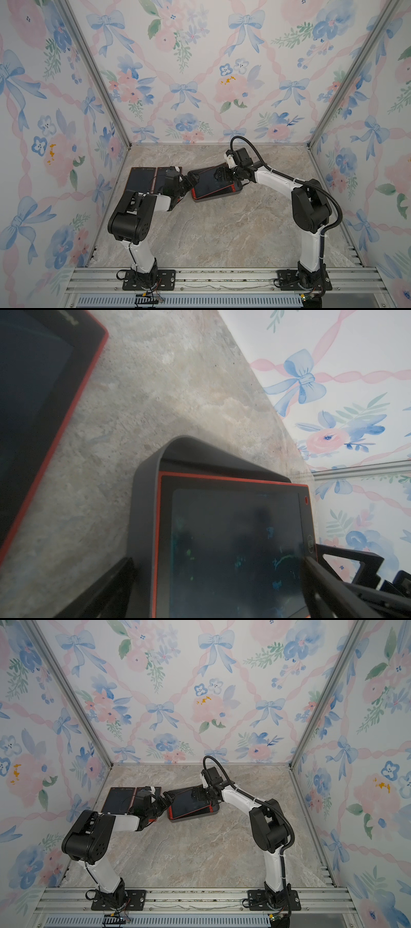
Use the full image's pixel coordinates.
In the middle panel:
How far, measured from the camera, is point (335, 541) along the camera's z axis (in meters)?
0.618

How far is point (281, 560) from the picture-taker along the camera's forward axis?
0.211 metres

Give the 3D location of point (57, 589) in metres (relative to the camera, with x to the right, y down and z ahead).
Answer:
(-0.074, 0.059, 0.091)

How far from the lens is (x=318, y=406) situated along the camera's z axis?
0.429m

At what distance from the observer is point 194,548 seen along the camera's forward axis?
14.6 cm

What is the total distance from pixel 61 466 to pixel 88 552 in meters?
0.048

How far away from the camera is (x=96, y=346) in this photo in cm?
12.2

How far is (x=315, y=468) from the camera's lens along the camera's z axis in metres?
0.691

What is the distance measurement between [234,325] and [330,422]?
1.201 ft

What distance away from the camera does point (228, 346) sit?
269mm

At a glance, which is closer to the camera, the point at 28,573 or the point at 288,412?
the point at 28,573

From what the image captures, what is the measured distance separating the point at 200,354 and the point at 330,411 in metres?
0.402

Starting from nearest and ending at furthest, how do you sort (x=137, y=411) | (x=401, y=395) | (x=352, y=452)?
1. (x=137, y=411)
2. (x=401, y=395)
3. (x=352, y=452)

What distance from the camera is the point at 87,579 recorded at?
0.101 meters

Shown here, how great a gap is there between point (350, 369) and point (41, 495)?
49.1cm

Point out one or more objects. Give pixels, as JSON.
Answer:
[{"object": "tablet", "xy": [235, 544]}]

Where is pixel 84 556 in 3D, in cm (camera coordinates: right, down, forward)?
(-6.8, 4.9, 10.2)

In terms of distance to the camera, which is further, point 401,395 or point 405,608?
point 401,395
